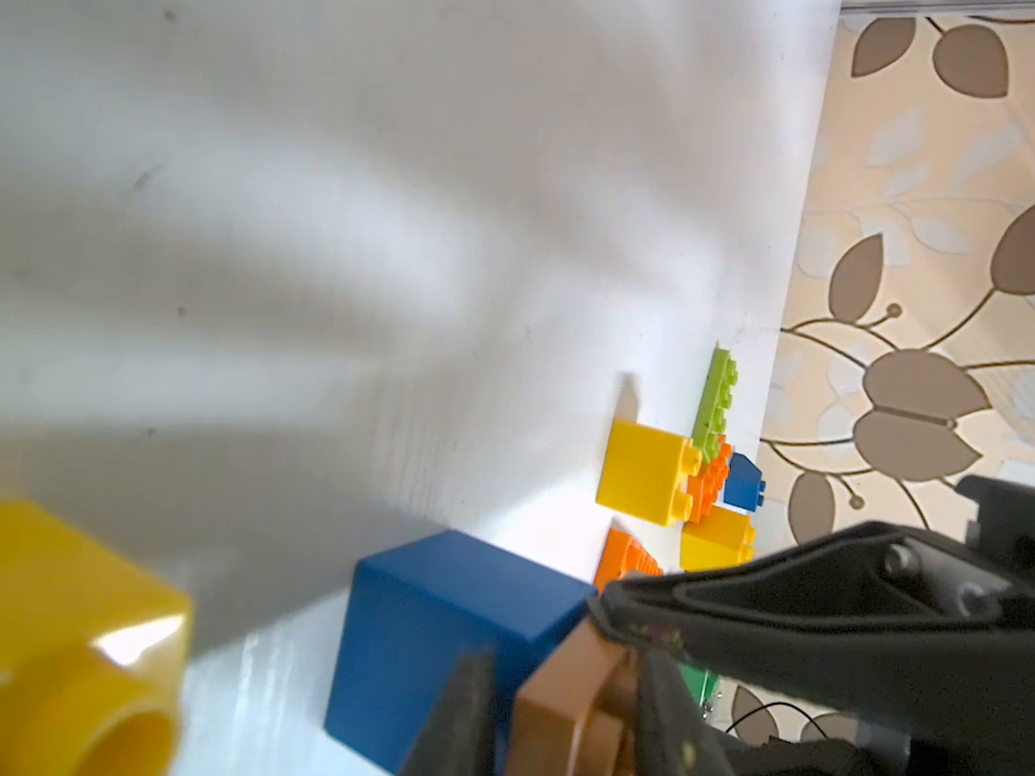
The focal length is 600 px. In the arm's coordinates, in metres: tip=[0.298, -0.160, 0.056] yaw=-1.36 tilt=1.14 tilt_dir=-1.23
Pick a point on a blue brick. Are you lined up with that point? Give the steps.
Blue brick: pixel (446, 596)
Spot straight below the gripper: (438, 631)
Offset right in the image ≈ 0.003 m
Offset up in the image ≈ 0.004 m
Image right, in the arm's axes = (cos(yaw), sin(yaw)) = (cos(-1.36), sin(-1.36)) = (0.209, -0.978)
Image up, in the arm's axes = (-sin(yaw), cos(yaw)) = (0.978, 0.209)
Move = offset right × image right + offset up × image up = 0.003 × (0.209, -0.978) + 0.004 × (0.978, 0.209) = (0.005, -0.002) m
Target = tip + move = (0.298, -0.160) + (0.005, -0.002) = (0.303, -0.162) m
Length of the move = √(0.005² + (-0.002)²) = 0.005 m
Lined up (within 0.02 m)? 0.005 < 0.02, so yes
